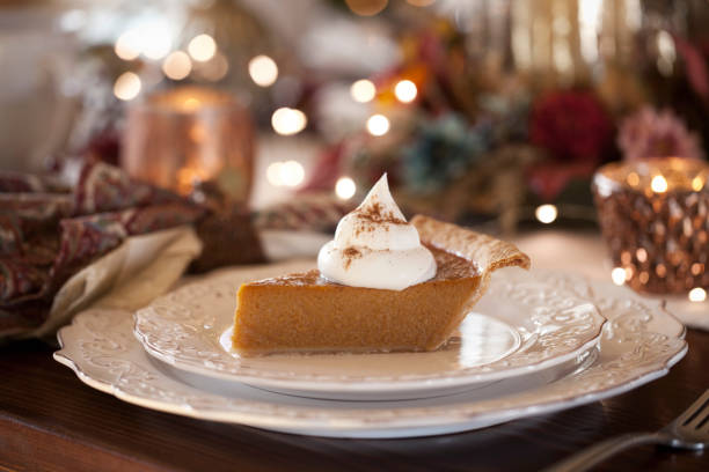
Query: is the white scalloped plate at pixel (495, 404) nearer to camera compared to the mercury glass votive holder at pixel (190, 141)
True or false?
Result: True
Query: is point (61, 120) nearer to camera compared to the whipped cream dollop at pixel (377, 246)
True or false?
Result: False
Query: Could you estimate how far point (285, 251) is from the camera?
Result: 76.1 cm
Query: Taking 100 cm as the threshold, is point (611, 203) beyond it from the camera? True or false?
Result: False
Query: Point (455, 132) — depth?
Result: 94.1 cm
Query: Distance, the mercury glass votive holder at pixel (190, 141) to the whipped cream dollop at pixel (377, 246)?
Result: 30.5 cm
